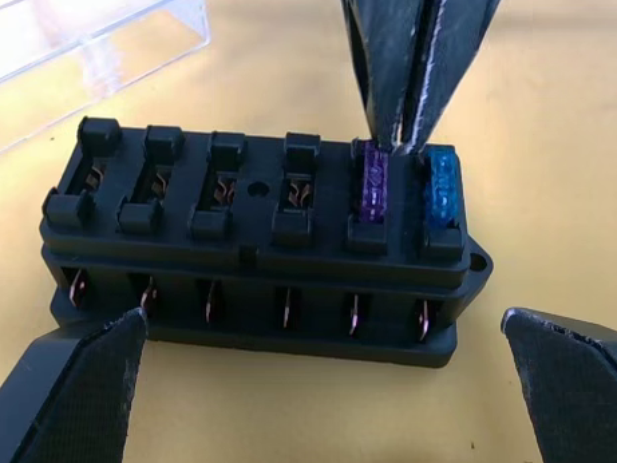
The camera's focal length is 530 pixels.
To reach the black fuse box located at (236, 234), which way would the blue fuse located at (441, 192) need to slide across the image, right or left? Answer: left
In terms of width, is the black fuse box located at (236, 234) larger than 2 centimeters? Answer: yep
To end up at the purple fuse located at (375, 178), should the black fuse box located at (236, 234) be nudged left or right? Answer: right
